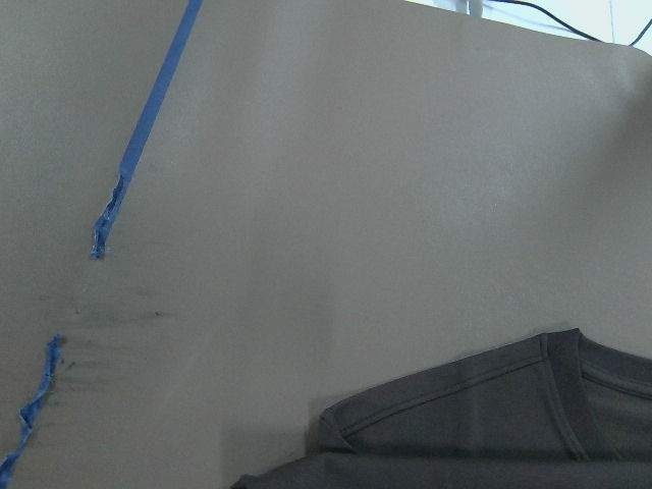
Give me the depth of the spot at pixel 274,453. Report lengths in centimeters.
Approximately 24.4 cm.

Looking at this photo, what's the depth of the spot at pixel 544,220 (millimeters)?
That's 313 mm.

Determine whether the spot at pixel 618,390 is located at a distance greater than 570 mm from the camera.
no

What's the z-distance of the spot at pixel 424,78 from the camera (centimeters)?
34.8 cm from the camera.

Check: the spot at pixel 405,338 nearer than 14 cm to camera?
no

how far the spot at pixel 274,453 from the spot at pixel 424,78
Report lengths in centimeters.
Roughly 27.1 cm in a straight line.

